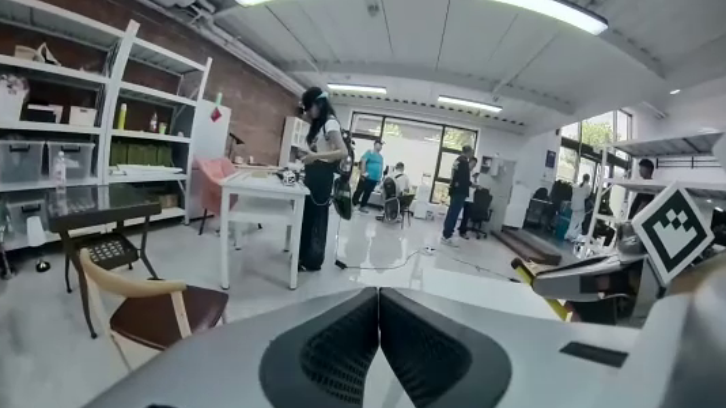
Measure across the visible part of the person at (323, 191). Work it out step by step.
Physical size ≈ 150.6 cm
Endpoints: (323, 91), (323, 263)
Size in pixels = 263 - 91 = 172 px
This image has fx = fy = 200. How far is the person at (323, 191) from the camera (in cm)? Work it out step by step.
Distance = focal length × physical size / size in pixels = 200 × 150.6 / 172 = 175.1 cm
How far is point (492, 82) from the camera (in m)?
3.056
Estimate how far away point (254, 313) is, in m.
1.075
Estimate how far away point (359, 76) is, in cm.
399.4
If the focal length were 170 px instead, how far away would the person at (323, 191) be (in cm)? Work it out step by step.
Distance = focal length × physical size / size in pixels = 170 × 150.6 / 172 = 148.8 cm
